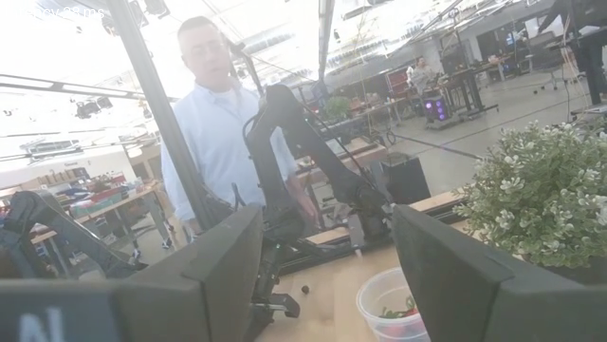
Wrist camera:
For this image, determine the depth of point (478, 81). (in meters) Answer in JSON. {"estimate_m": 4.32}
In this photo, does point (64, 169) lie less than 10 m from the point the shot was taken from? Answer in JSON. {"estimate": true}
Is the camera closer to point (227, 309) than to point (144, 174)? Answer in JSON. {"estimate": true}
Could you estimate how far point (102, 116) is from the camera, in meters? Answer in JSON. {"estimate_m": 4.18}
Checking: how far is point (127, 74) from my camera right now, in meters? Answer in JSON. {"estimate_m": 4.04}
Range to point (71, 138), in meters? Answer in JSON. {"estimate_m": 3.98}
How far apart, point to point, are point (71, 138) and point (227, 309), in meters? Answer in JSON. {"estimate_m": 4.95}
